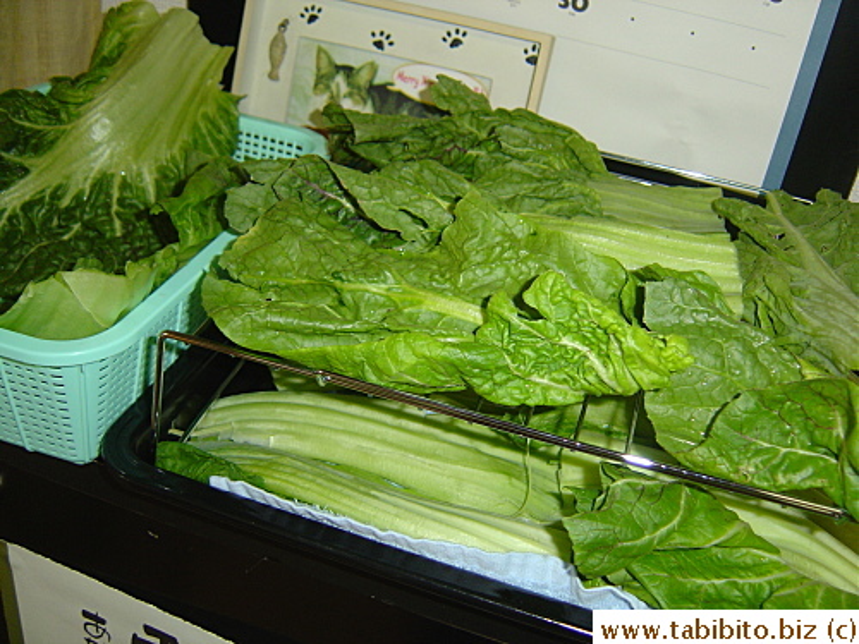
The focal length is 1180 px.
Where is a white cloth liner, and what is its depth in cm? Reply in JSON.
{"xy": [461, 558], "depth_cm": 70.4}
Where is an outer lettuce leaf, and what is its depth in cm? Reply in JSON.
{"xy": [426, 291], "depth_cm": 71.5}
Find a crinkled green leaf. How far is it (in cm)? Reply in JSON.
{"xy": [564, 349], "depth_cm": 67.3}
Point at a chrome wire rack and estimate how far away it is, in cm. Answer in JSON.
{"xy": [481, 419], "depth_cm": 66.2}
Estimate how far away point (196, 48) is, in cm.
96.7
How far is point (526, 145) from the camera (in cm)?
84.7
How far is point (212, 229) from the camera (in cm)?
83.9
